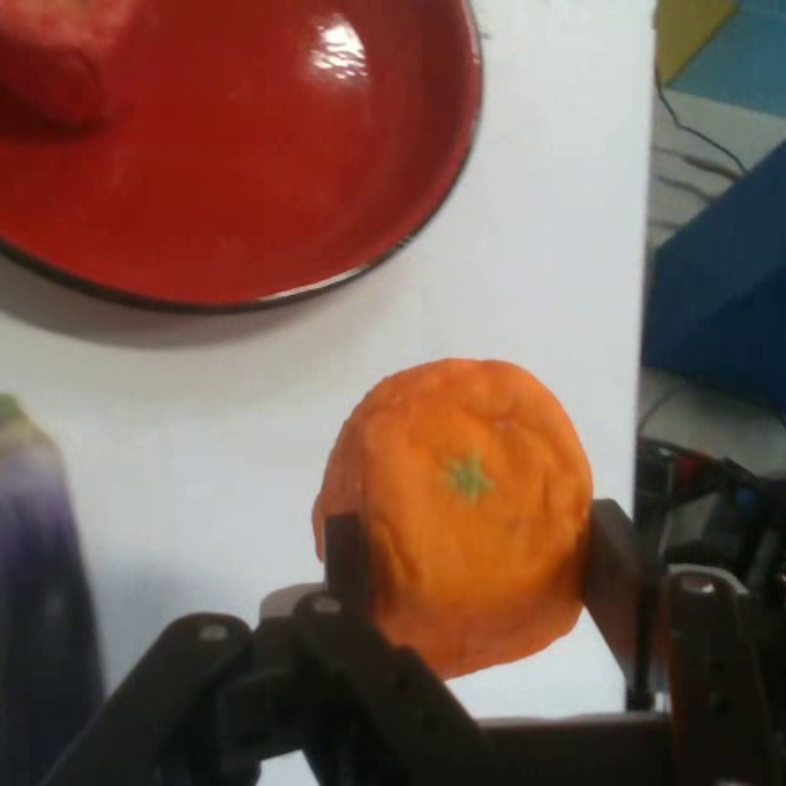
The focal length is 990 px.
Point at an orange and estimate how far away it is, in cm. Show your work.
Position in the image: (460, 465)
Edge pixels: (415, 369), (496, 664)
Apparent span = √((496 - 415)² + (664 - 369)²) = 306 px
Physical span ≈ 5.6 cm
Distance from the camera = focal length × physical span / apparent span = 990 × 5.6 / 306 = 18.1 cm
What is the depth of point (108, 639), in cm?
34.5
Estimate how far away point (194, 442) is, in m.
0.374
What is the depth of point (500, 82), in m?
0.460
